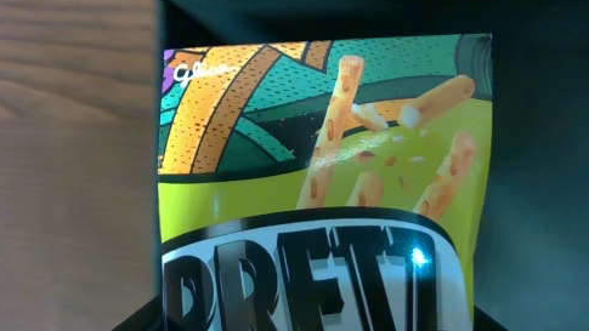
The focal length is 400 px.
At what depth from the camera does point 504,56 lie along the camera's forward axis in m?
0.168

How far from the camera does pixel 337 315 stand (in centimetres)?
6.7

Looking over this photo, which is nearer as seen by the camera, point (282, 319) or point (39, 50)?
point (282, 319)

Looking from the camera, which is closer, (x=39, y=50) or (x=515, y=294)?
(x=515, y=294)

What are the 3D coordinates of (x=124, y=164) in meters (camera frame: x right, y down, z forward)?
(-0.094, -0.001, 0.219)

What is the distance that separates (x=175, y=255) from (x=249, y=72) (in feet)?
0.136

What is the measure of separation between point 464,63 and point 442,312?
2.03 inches

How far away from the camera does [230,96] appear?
0.085 metres

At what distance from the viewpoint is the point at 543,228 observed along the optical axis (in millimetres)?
164

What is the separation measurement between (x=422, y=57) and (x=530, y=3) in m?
0.118

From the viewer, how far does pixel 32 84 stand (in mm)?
235

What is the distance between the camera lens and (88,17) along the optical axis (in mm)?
225

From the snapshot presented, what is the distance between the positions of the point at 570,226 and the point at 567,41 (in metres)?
0.077

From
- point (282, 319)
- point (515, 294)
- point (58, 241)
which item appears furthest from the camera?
point (58, 241)

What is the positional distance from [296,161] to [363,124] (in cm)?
1.6

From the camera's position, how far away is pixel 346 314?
0.221 ft

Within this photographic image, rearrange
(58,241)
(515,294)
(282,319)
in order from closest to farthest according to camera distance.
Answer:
1. (282,319)
2. (515,294)
3. (58,241)

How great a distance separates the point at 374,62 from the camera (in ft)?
0.279

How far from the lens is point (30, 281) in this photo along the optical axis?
23.7 centimetres

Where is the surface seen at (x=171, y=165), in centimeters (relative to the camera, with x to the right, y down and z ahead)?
(-2.6, 0.0, 8.3)

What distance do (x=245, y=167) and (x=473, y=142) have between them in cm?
4.7

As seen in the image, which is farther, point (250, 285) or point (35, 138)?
point (35, 138)

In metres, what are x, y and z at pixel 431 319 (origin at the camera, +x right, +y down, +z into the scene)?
(0.024, 0.027, 0.068)
